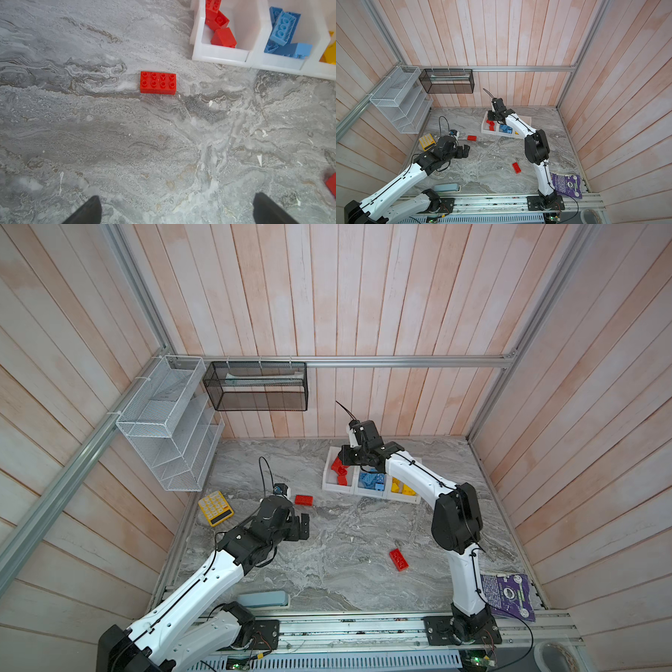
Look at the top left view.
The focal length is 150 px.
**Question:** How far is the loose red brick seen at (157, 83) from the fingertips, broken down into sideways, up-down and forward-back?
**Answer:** Left: 0.03 m, up: 0.01 m and forward: 0.21 m.

